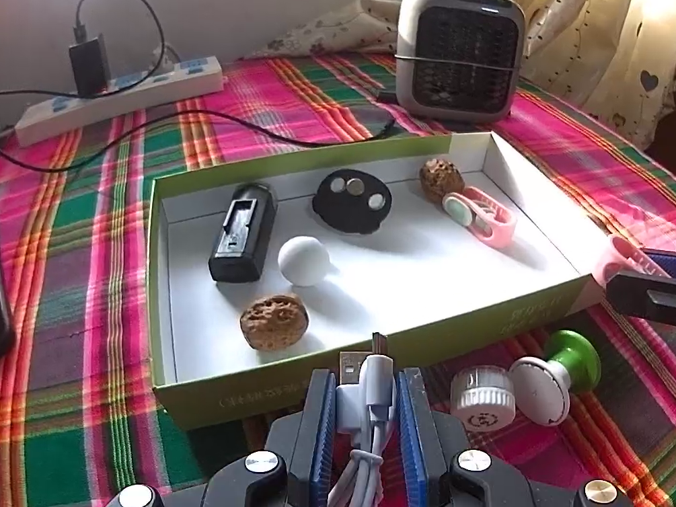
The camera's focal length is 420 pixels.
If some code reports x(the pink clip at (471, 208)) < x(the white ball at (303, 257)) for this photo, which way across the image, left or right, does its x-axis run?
Left
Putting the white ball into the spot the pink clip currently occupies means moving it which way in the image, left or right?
Right
